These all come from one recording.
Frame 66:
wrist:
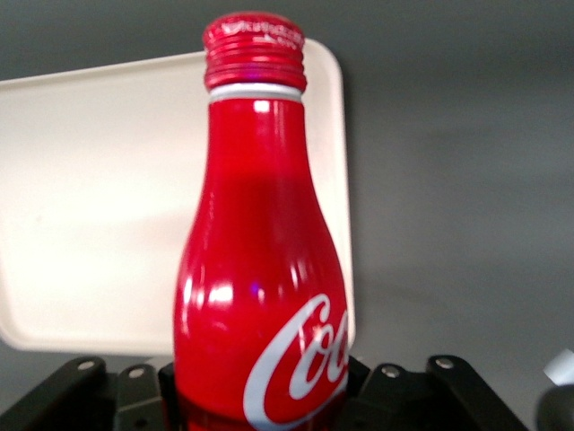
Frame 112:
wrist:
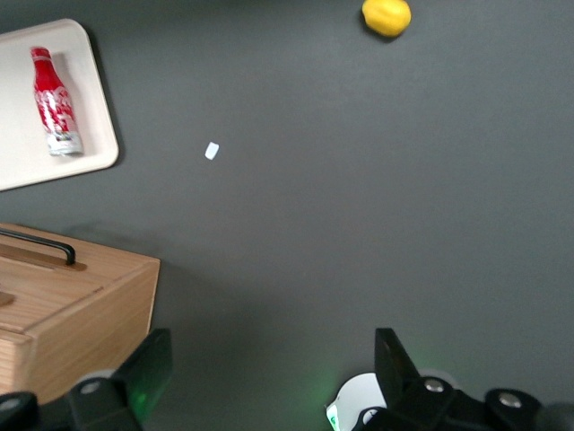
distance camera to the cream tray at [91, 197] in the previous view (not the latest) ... 33.6 centimetres
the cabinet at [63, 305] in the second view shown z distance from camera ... 44.1 centimetres
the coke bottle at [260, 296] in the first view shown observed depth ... 9.1 centimetres
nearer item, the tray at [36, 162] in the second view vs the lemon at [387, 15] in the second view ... The lemon
